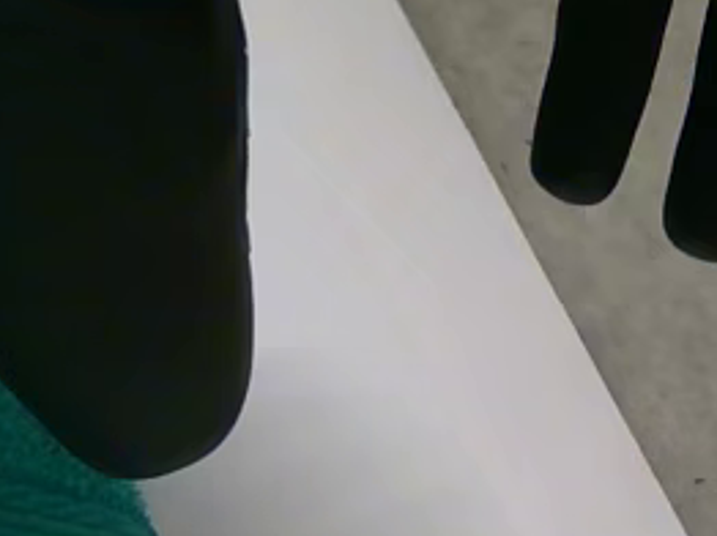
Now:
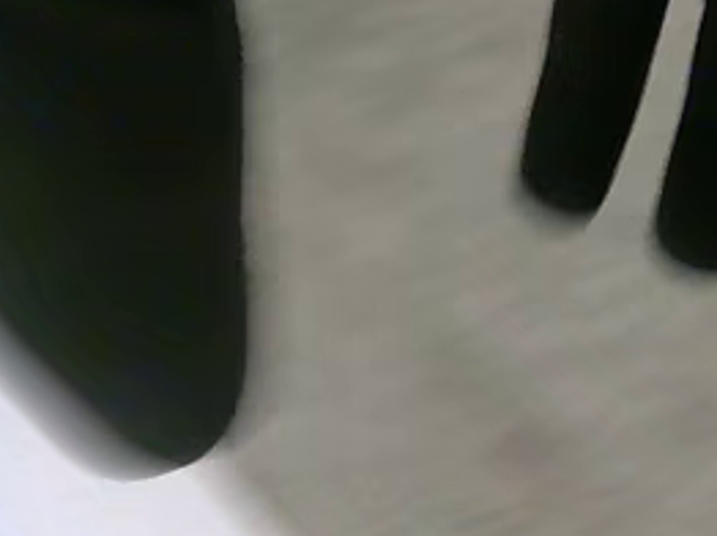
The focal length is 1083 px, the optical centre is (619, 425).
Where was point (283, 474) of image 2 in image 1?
[627, 333]
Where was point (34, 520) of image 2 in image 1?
[378, 283]
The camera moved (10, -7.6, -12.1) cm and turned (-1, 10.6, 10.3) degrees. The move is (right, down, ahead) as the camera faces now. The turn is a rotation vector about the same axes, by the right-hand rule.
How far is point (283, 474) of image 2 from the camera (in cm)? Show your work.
In image 1: (627, 333)
Lens distortion: small
Corrected for the turn = (627, 333) rotated by (1, -10.6, -10.3) degrees = (407, 331)
Parallax in y = 331 − 474 = -143 px
Pixels from centre = 331 − 425 = -94 px
Depth = (focal length × move down − pixels from centre × move ahead) / parallax = (1083 × (-7.6) − (-94) × (-12.1)) / (-143) = (-8230.8 − 1137.4) / (-143) = -9368.2 / (-143) = 65.5 cm
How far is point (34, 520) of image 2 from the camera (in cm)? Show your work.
In image 1: (378, 283)
Lens distortion: small
Corrected for the turn = (378, 283) rotated by (1, -10.6, -10.3) degrees = (131, 321)
Parallax in y = 321 − 520 = -199 px
Pixels from centre = 321 − 425 = -104 px
Depth = (focal length × move down − pixels from centre × move ahead) / parallax = (1083 × (-7.6) − (-104) × (-12.1)) / (-199) = (-8230.8 − 1258.4) / (-199) = -9489.2 / (-199) = 47.7 cm
